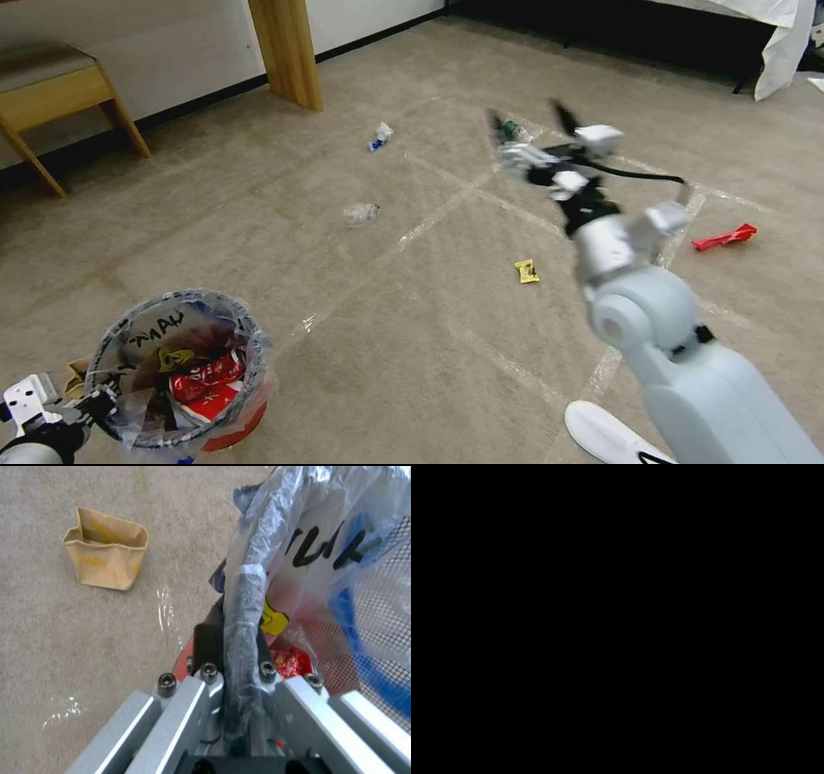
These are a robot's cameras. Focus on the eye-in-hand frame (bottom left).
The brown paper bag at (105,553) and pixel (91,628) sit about 5 in from each other.
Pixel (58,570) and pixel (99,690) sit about 9 in from each other.
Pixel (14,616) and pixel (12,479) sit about 12 in from each other.
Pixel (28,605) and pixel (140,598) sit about 9 in from each other.
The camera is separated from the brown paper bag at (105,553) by 18 in.
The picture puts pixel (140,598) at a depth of 20 in.
